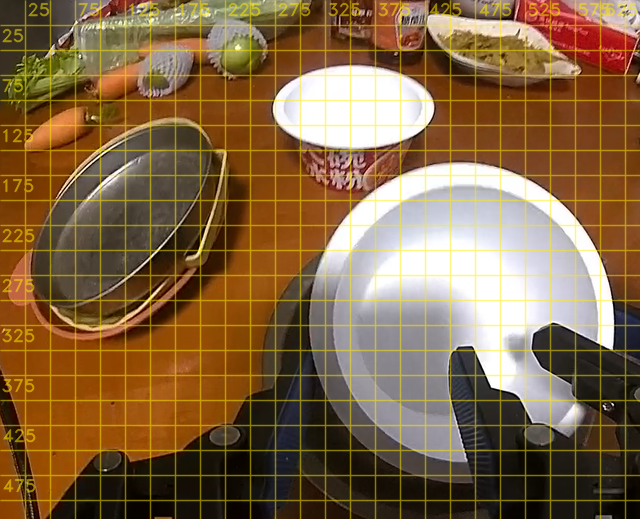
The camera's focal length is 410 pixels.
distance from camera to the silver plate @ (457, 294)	16 cm
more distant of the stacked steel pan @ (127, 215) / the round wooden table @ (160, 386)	the stacked steel pan
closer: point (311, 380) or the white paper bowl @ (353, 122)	point (311, 380)
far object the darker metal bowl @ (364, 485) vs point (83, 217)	point (83, 217)
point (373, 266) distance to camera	15 cm
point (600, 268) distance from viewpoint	12 cm
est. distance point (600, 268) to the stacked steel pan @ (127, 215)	26 cm
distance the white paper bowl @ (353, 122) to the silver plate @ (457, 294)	19 cm
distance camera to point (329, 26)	49 cm
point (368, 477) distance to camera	13 cm
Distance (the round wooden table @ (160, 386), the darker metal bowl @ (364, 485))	13 cm
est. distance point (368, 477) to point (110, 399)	15 cm
